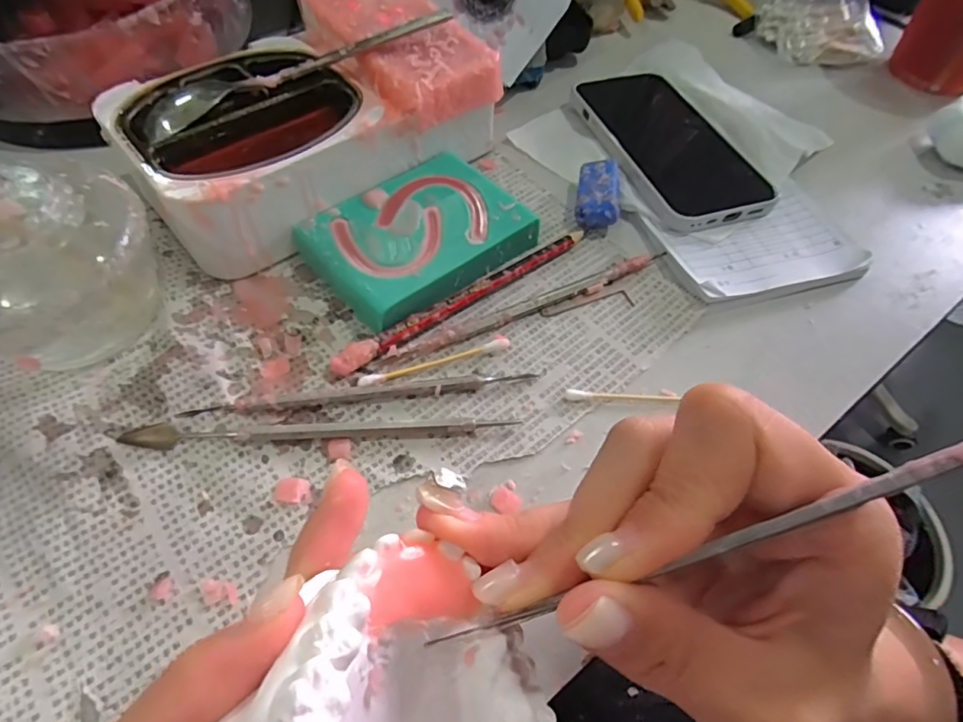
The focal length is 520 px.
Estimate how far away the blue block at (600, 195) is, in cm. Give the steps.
Edges: (597, 160), (597, 230)
True size across the line of sight ~ 4.1 cm
Apparent size = 230 - 160 = 70 px
Distance = focal length * true size / apparent size = 520 * 4.1 / 70 = 30.5 cm
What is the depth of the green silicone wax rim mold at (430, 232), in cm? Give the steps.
Edges: (327, 285), (507, 192)
True size across the line of sight ~ 10.9 cm
Apparent size = sqrt((507 - 327)**2 + (285 - 192)**2) = 203 px
Distance = focal length * true size / apparent size = 520 * 10.9 / 203 = 27.9 cm
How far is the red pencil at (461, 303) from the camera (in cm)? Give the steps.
Edges: (330, 370), (578, 231)
True size across the line of sight ~ 14.5 cm
Apparent size = sqrt((578 - 330)**2 + (370 - 231)**2) = 284 px
Distance = focal length * true size / apparent size = 520 * 14.5 / 284 = 26.5 cm
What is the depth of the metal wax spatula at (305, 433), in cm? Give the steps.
Edges: (120, 433), (513, 425)
True size across the line of sight ~ 16.9 cm
Apparent size = sqrt((513 - 120)**2 + (433 - 425)**2) = 393 px
Distance = focal length * true size / apparent size = 520 * 16.9 / 393 = 22.4 cm
